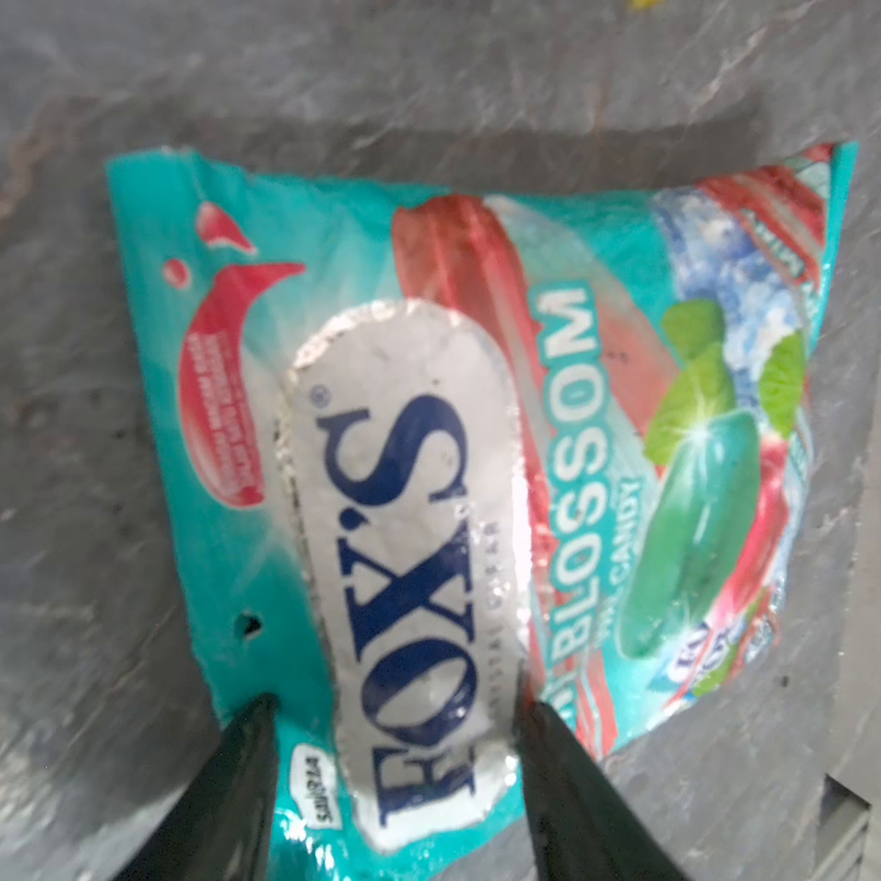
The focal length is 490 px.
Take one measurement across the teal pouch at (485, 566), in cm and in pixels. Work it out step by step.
Real size ≈ 11.1 cm
Endpoints: (482, 193), (488, 840)
Apparent size = sqrt((488 - 482)^2 + (840 - 193)^2) = 647 px
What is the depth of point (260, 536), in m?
0.072
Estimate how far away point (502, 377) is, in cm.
7.0
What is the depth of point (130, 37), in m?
0.065
